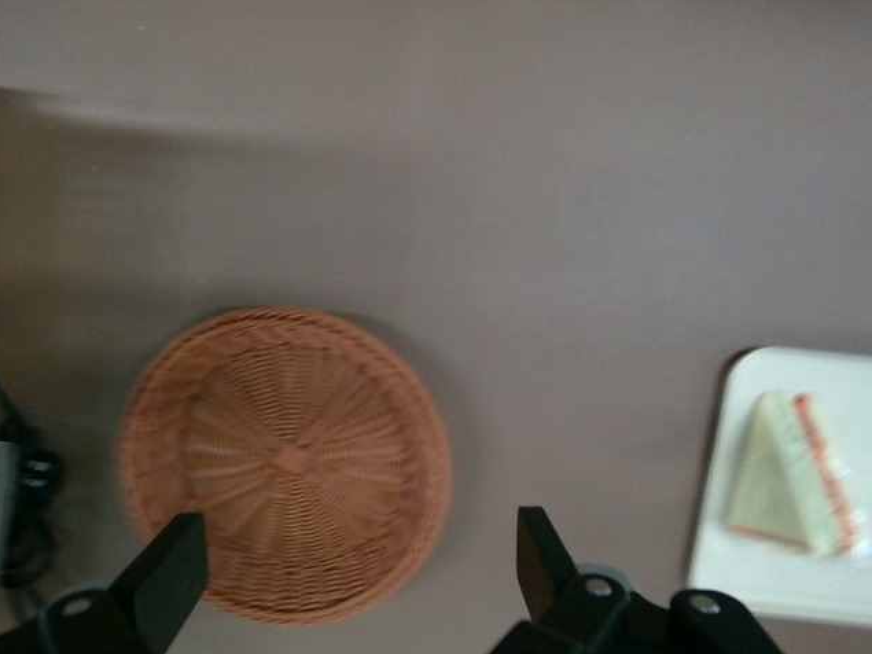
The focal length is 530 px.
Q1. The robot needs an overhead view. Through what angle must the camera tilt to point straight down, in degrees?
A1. 7

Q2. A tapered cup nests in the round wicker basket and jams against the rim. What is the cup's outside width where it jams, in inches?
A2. 10.7

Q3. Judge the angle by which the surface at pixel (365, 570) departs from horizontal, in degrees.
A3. 45

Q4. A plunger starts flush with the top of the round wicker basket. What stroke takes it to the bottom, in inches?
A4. 1.7

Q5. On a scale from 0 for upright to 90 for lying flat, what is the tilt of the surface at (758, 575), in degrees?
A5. 88

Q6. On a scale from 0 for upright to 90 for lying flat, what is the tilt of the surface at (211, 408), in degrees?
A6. 88

